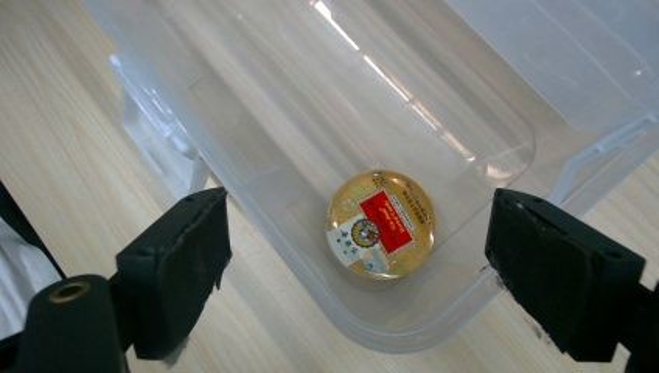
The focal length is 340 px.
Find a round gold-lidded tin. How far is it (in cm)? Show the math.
Location: (381, 213)
Edge pixels: (327, 225), (434, 225)
Apparent size = 434 - 327 = 107 px
True size ≈ 6.7 cm
Depth = focal length × true size / apparent size = 340 × 6.7 / 107 = 21.3 cm
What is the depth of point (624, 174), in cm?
23.7
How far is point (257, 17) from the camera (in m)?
0.27
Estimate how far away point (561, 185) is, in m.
0.24
